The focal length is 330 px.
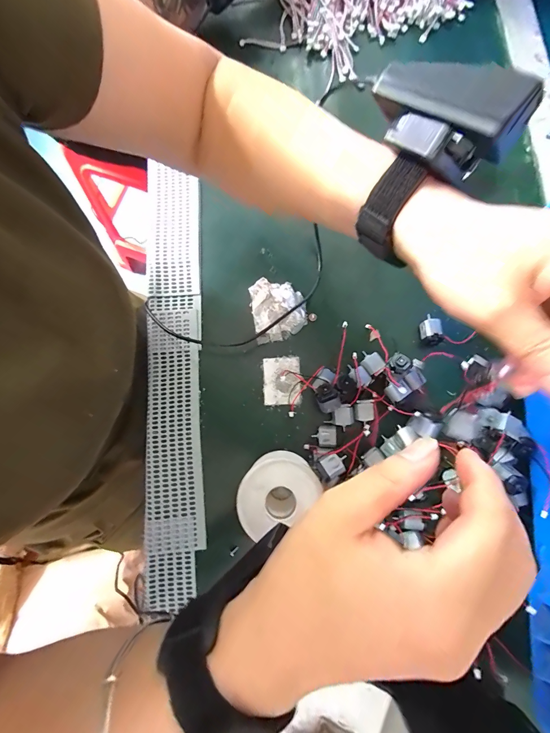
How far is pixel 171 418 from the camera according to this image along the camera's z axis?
0.316 metres

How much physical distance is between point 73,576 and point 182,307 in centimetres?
95.8

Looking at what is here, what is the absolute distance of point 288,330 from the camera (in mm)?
327

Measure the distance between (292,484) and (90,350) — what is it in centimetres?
16.8

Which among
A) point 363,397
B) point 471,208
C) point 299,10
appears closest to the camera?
point 471,208

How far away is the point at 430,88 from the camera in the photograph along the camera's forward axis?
15.4 centimetres

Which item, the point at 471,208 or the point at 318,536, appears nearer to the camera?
the point at 318,536

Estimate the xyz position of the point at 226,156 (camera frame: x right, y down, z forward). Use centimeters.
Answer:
(-3.6, -15.4, 24.0)

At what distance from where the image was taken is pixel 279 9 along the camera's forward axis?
1.330 feet

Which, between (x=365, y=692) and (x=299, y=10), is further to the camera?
(x=299, y=10)

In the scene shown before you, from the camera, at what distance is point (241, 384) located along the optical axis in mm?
412

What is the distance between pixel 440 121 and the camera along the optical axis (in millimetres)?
150

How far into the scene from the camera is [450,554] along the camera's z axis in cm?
11.1

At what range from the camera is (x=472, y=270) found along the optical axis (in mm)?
150

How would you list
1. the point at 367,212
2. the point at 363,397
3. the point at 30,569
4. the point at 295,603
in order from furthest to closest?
the point at 30,569, the point at 363,397, the point at 367,212, the point at 295,603

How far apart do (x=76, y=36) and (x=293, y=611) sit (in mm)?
283

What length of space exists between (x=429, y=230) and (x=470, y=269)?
30 mm

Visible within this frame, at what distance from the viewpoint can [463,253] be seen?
155 millimetres

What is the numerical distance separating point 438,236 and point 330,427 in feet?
0.598

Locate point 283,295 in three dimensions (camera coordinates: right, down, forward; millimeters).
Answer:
(8, -73, 334)

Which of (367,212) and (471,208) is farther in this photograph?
(367,212)

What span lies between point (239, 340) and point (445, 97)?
0.762ft

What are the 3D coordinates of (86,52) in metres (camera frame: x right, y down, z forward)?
(-0.098, -0.163, 0.170)
